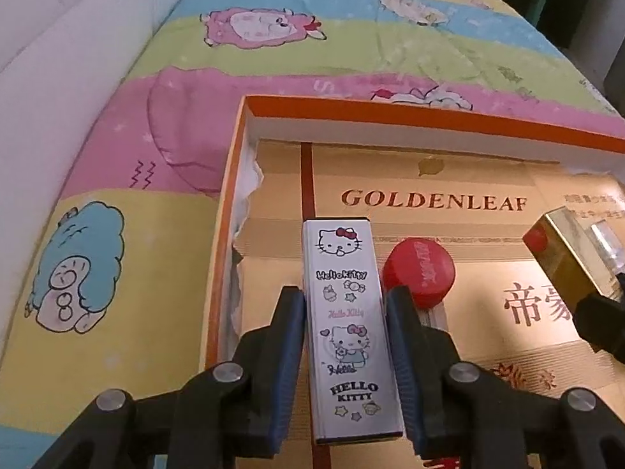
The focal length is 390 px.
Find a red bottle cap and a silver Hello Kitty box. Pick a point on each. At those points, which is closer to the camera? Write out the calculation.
Red bottle cap: pixel (419, 271), depth ≈ 15.7 cm
Silver Hello Kitty box: pixel (347, 322), depth ≈ 11.6 cm
Depths: 11.6 < 15.7
Closer to the camera: silver Hello Kitty box
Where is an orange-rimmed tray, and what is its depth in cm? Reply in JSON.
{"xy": [442, 113], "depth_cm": 22.3}
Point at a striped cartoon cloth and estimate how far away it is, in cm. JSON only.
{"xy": [352, 32], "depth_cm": 36.0}
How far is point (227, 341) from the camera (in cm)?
13.5
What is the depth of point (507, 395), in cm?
6.9
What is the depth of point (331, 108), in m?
0.21
